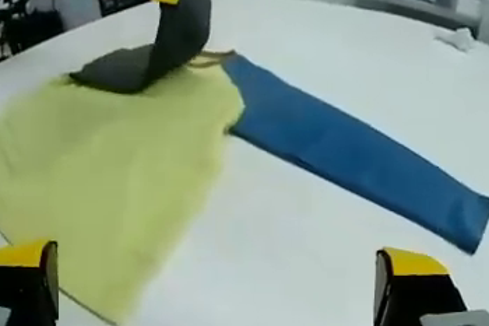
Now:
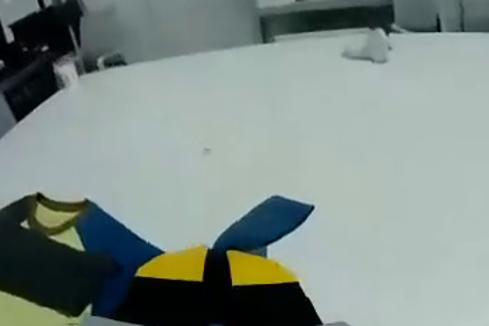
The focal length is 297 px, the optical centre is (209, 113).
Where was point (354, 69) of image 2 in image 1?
[437, 49]
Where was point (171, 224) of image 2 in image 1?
[306, 80]
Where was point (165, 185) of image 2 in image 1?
[298, 60]
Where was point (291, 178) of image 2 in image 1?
[395, 81]
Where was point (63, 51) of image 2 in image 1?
out of view
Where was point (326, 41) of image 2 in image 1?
[421, 24]
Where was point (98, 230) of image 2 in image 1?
[242, 70]
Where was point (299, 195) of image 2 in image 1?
[401, 91]
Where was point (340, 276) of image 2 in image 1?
[431, 137]
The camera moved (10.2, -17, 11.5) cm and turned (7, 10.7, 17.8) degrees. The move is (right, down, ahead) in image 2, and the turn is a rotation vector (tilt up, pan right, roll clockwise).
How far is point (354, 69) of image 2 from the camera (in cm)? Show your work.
Same point in image 1: (437, 49)
Lens distortion: too large to triangulate
Depth ≈ 65.1 cm
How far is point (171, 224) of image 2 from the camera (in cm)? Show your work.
Same point in image 1: (306, 80)
Lens distortion: too large to triangulate
Depth ≈ 35.9 cm
